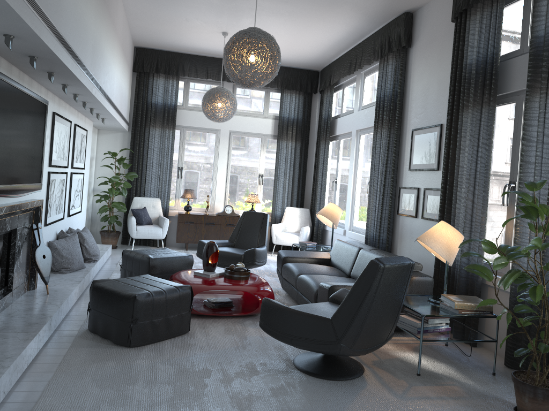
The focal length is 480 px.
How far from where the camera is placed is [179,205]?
26.8 feet

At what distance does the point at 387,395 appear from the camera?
9.20 ft

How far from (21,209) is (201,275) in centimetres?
162

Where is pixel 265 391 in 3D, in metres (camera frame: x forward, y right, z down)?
(2.73, -0.05, 1.18)

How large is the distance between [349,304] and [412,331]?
792 mm

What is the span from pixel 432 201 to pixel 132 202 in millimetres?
4886

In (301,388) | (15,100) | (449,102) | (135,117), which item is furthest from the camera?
(135,117)

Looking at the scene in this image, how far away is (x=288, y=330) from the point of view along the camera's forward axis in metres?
2.94

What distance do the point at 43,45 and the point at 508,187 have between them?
11.2ft

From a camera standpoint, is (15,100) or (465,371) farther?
(465,371)

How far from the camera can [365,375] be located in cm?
307

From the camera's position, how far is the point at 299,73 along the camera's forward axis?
8.42 m

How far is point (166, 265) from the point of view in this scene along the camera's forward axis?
192 inches

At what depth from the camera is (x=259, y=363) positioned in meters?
3.15

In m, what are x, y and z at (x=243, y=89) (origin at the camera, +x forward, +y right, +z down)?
(8.40, -0.55, -1.72)

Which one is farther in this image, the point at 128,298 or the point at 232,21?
the point at 232,21

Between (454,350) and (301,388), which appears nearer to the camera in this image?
(301,388)

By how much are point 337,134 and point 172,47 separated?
3.04 meters

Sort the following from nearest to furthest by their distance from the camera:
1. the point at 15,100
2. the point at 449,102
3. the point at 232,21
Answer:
the point at 15,100
the point at 449,102
the point at 232,21

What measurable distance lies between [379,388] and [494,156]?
7.32 ft

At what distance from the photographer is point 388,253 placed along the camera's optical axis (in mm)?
4586

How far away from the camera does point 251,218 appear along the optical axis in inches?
246

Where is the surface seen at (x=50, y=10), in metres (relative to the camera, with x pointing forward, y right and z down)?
(2.70, -1.27, -1.00)
